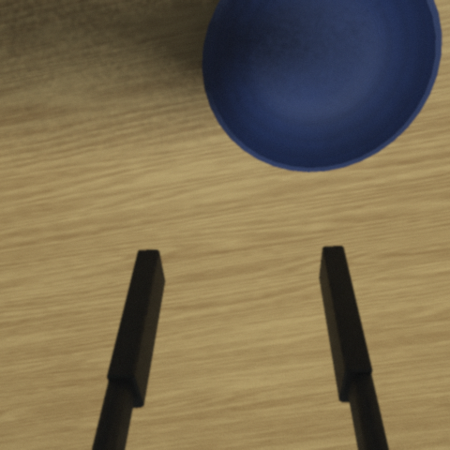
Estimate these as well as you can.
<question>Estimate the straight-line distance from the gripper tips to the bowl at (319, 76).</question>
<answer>16.4 cm.</answer>
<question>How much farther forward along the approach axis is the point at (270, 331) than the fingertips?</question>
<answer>15.7 cm.</answer>
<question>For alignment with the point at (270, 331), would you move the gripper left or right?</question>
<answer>Right.</answer>
